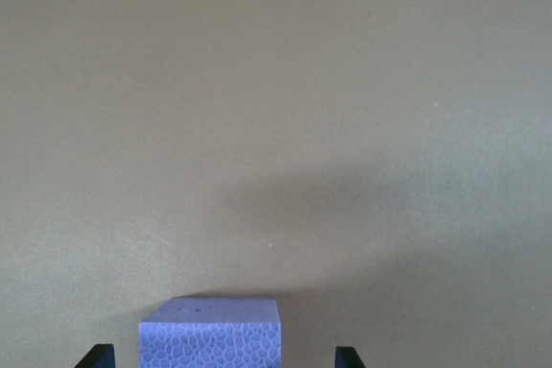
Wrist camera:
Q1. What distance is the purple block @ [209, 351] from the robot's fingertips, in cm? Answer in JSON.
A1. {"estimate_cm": 1.6}

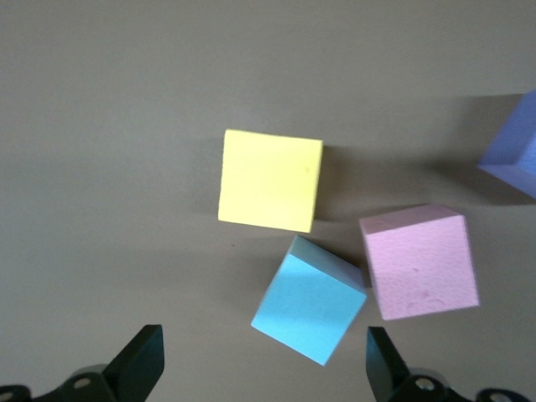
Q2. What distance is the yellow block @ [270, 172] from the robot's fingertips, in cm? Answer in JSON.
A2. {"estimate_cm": 10.6}

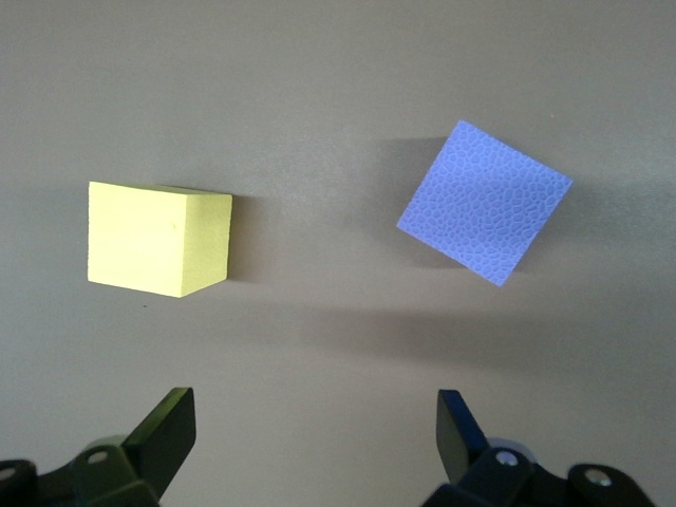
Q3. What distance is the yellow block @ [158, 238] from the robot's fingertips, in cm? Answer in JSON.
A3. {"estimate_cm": 13.6}

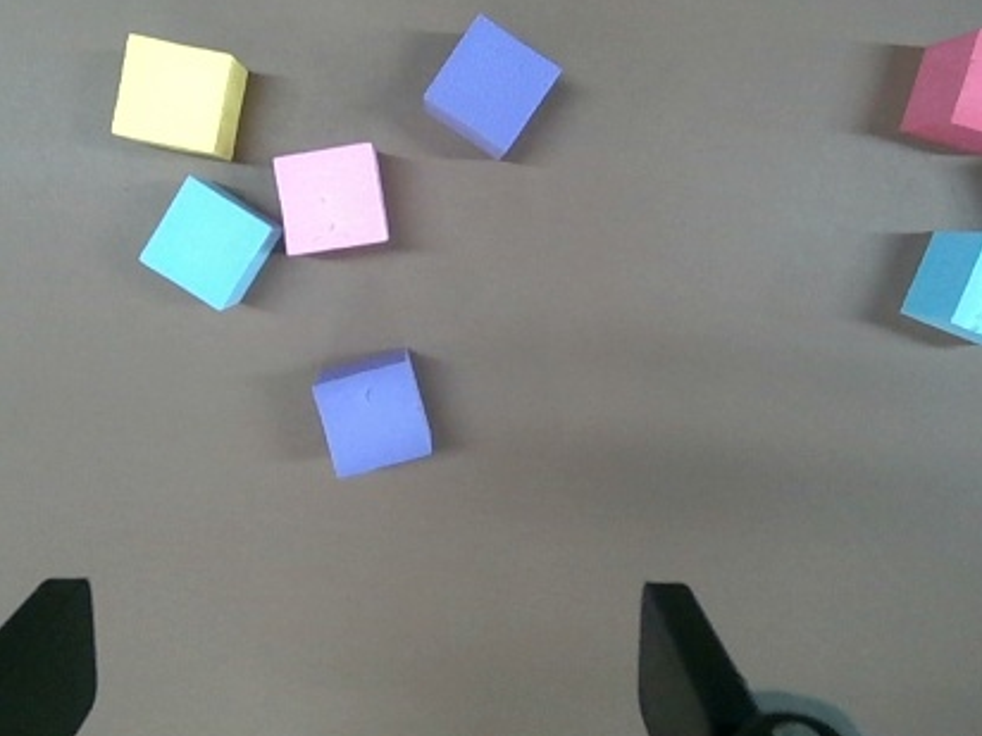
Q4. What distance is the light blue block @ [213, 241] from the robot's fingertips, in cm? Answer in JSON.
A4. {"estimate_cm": 41.5}

